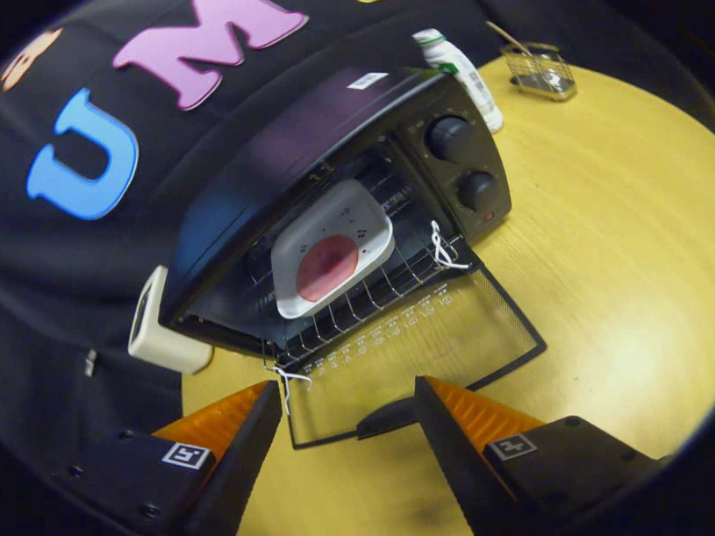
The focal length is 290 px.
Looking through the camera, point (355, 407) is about 0.28 metres away.
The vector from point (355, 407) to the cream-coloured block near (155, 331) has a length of 0.37 metres.
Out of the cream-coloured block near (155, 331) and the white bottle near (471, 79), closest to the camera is the white bottle.
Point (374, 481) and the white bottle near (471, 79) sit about 0.54 metres from each other.
